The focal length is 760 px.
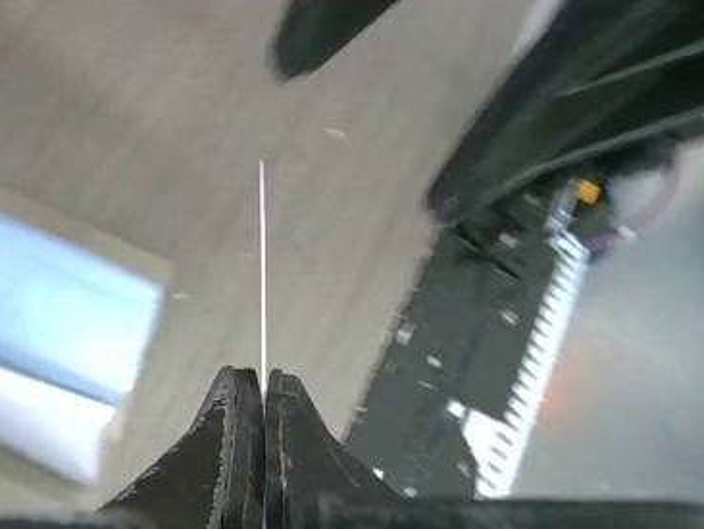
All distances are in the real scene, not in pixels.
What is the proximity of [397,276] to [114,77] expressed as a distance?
214mm

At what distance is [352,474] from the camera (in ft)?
0.297

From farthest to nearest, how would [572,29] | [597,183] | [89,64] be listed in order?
[597,183]
[89,64]
[572,29]

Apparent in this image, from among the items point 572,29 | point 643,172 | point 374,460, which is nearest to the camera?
point 572,29

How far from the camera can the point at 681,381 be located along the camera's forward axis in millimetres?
639

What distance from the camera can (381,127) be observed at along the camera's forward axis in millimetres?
522

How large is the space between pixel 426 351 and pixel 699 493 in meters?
0.287

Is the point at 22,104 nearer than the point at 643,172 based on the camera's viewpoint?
Yes

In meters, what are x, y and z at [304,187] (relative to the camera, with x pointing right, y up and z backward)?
(-0.030, 0.048, -0.475)

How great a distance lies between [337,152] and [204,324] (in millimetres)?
152

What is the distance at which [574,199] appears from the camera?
62.4 cm

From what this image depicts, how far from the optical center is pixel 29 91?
0.388m

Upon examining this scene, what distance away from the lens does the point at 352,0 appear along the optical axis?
19.6 cm

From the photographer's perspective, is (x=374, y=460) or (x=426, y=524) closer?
(x=426, y=524)

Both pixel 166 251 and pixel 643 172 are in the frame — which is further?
pixel 643 172

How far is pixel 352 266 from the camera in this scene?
1.579 ft

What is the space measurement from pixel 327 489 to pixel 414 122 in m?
0.476

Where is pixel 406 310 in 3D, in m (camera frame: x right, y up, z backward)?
(0.035, -0.030, -0.498)

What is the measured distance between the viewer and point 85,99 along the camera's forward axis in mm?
404

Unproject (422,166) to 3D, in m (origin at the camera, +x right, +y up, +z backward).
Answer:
(0.048, 0.068, -0.536)

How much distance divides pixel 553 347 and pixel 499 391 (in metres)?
0.067

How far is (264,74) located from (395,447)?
0.810 feet

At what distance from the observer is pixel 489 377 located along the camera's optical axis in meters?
0.523
